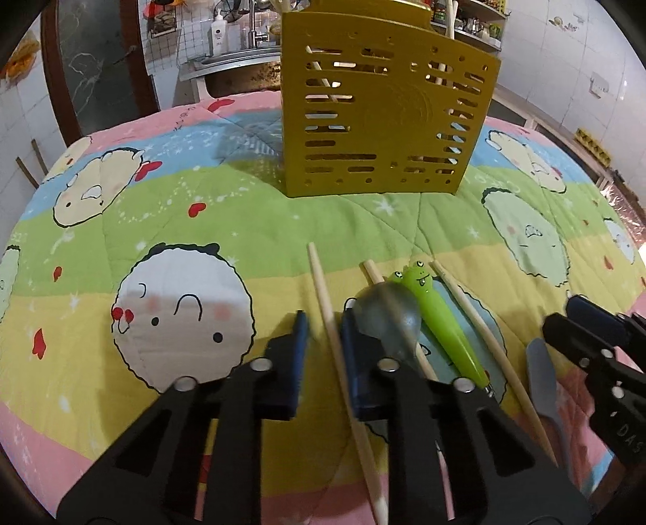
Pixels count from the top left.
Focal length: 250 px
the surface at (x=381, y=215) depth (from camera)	6.6 in
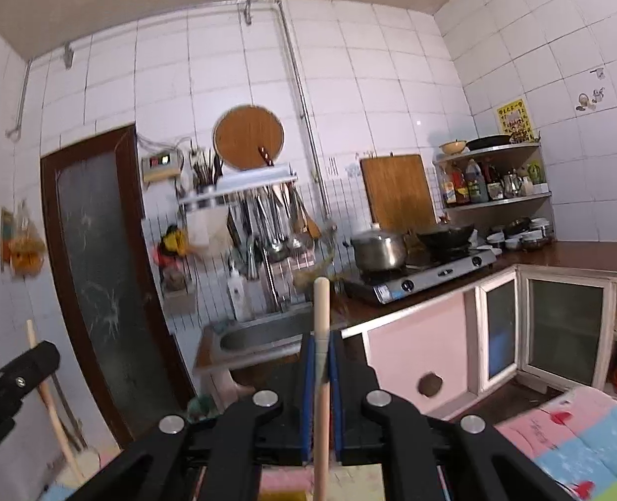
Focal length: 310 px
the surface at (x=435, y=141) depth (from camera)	71.1 in
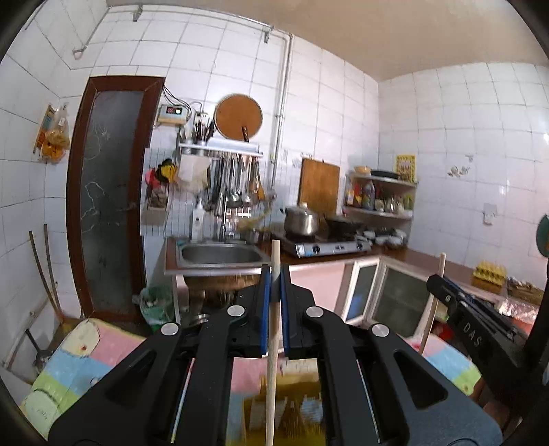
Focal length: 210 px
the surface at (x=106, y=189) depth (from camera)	42.8 in
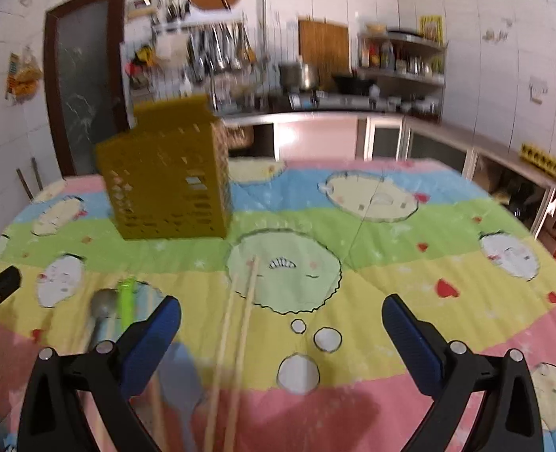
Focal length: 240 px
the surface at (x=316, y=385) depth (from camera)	5.4 in
